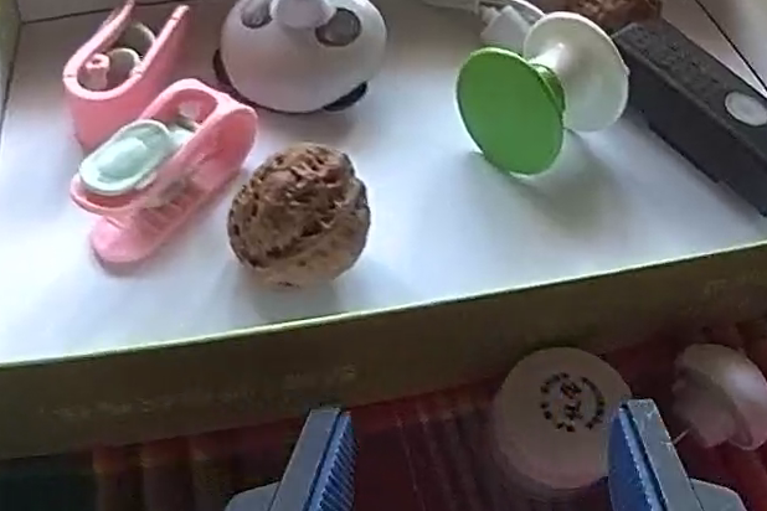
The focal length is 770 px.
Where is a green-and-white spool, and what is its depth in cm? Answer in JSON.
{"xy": [544, 98], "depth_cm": 17.8}
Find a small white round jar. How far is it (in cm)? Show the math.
Location: (557, 407)
Edge pixels: (531, 496), (576, 348)
Span in the image = √((576 − 531)² + (496 − 348)²) = 155 px
Physical span ≈ 3.0 cm
Distance from the camera = focal length × physical span ÷ span in the image = 770 × 3.0 ÷ 155 = 14.9 cm
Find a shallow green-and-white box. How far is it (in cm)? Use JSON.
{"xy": [355, 370], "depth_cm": 13.8}
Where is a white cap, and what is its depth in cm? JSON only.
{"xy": [721, 393], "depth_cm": 14.3}
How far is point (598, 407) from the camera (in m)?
0.141
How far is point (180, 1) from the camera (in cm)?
21.7
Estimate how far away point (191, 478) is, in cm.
13.4
